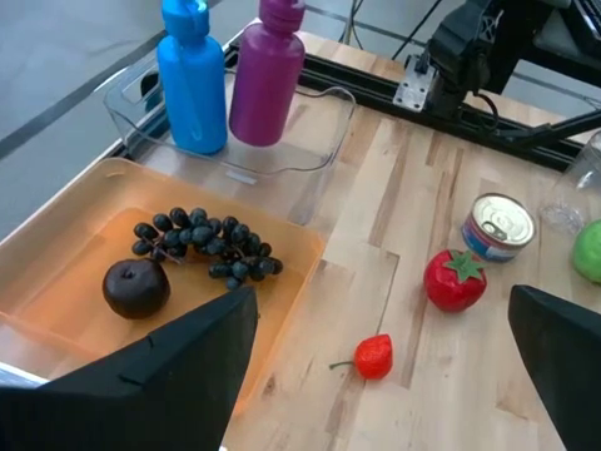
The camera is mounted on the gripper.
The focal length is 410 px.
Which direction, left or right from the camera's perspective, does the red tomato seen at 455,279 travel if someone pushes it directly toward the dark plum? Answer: Left.
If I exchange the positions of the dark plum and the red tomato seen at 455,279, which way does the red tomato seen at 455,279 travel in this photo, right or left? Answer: Left.
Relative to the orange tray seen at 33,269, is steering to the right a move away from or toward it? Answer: Away from.
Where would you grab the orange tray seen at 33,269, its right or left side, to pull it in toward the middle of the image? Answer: Right.
